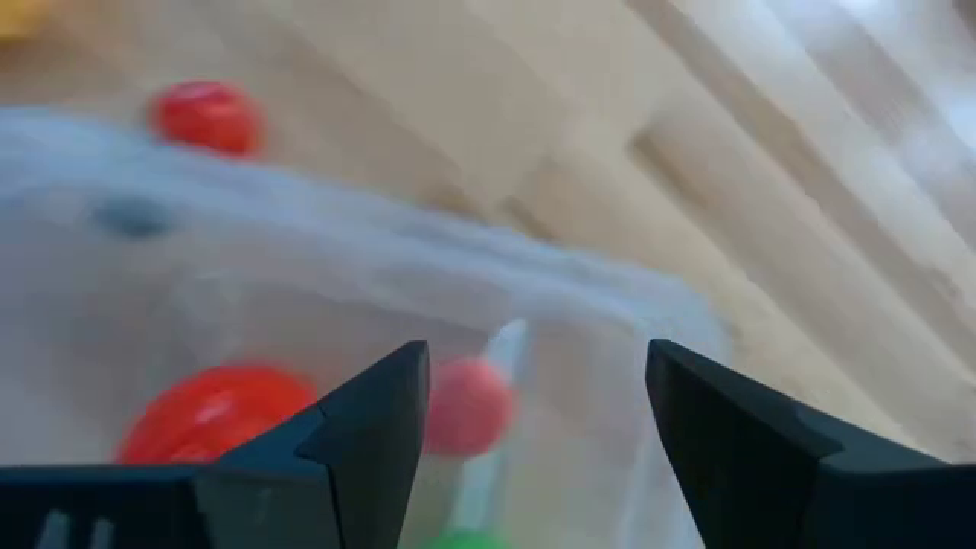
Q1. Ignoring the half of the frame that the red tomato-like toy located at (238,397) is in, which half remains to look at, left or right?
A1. right

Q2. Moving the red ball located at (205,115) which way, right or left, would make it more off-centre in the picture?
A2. left

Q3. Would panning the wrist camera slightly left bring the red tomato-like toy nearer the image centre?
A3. yes

